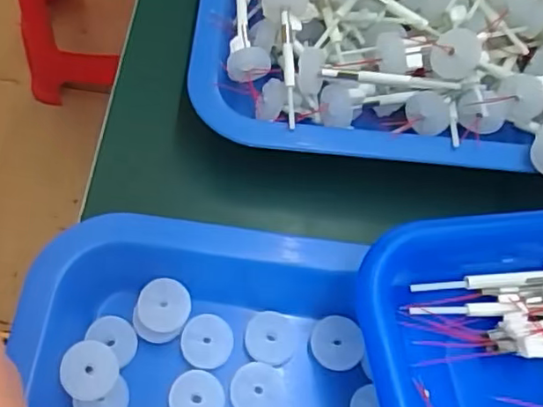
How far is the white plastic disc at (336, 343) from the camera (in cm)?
23.8
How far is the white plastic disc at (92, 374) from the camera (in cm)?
22.4
